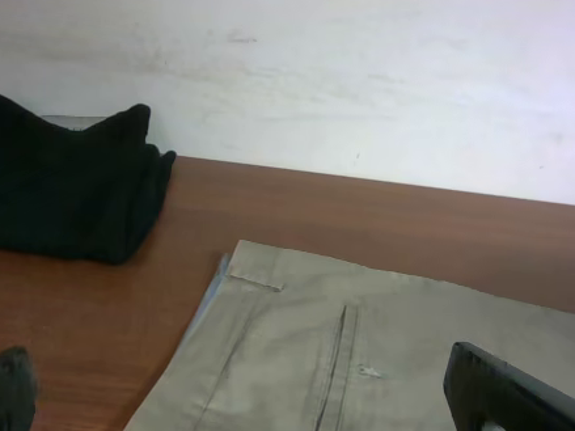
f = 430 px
In this picture, how far from the camera is the white wall located at <347, 72>, in cm? Just the number.
57.8
Estimate how far from the lens the spot at <199, 425> is. Give it in cm. Just the number.
25.9
How far away from the viewer does the spot at <193, 55> sit, in cm? Just the number.
55.9
What's the as-the-crow-flies distance from the white wall located at <347, 72> to the spot at <273, 54>, in cm? Just the number.
10.3
How far from the camera would you say the spot at <324, 112> is, in cm? Just the number.
60.3
I need the actual distance from the spot at <342, 197> to the spot at <397, 12>, not the on-screen one. Give it in cm. Just the number.
24.1
